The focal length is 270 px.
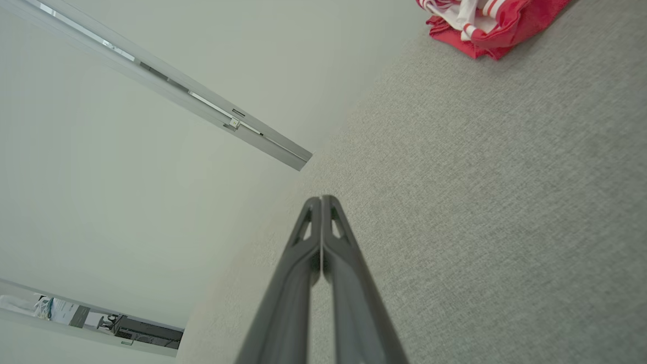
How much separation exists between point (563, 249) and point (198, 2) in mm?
735

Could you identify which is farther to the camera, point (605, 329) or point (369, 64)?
point (369, 64)

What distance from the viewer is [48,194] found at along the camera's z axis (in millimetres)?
768

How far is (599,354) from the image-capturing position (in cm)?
10.8

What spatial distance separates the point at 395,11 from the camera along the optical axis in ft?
2.12

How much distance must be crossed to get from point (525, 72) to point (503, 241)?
4.76 inches

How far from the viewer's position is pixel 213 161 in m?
0.79

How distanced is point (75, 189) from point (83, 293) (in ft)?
1.63

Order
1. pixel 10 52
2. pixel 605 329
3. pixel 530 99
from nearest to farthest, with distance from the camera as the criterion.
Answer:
pixel 605 329, pixel 530 99, pixel 10 52

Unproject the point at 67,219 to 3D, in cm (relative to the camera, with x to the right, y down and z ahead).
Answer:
(-82.7, 12.1, 82.2)

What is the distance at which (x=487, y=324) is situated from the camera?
0.14 m

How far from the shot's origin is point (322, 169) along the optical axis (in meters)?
0.39

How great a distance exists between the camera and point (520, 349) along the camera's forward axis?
129 mm

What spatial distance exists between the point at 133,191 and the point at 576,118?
978 millimetres

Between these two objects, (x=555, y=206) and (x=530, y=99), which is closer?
(x=555, y=206)

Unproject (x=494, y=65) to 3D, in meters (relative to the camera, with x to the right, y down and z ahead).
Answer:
(0.134, -0.091, 0.216)

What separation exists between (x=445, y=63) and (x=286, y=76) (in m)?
0.50

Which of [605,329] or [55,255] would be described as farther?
[55,255]

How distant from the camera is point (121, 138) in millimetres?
719

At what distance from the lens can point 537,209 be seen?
148 millimetres

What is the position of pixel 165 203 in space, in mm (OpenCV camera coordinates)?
(-502, 69, 842)

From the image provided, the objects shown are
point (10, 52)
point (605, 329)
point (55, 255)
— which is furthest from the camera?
point (55, 255)

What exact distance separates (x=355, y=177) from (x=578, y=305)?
205 millimetres
